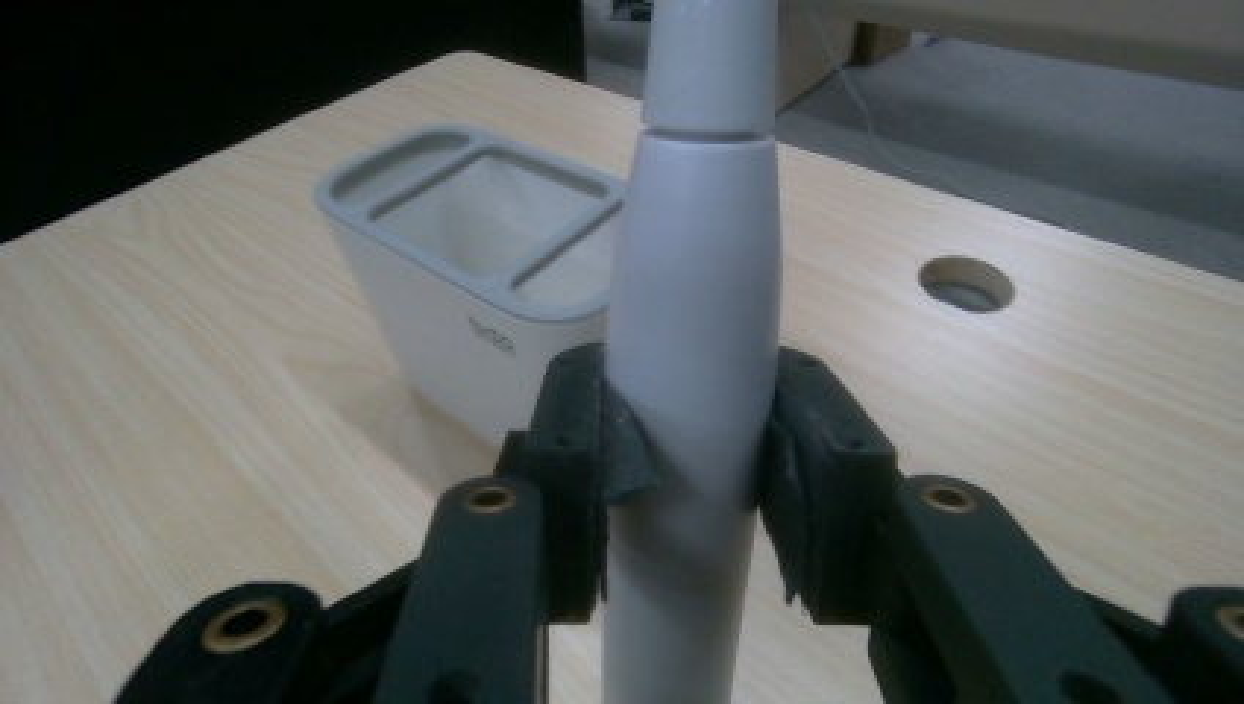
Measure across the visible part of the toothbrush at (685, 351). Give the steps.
Real size ≈ 2.3 cm
Edges: (605, 347), (775, 356)
Size in pixels = √((775 − 605)² + (356 − 347)²) = 170 px
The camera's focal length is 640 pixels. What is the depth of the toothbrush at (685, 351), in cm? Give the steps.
Distance from the camera = focal length × real size ÷ size in pixels = 640 × 2.3 ÷ 170 = 8.7 cm
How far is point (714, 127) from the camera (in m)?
0.076
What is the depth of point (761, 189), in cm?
7.9
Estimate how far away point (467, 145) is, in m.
0.271
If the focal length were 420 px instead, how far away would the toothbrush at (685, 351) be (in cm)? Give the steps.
Distance from the camera = focal length × real size ÷ size in pixels = 420 × 2.3 ÷ 170 = 5.7 cm
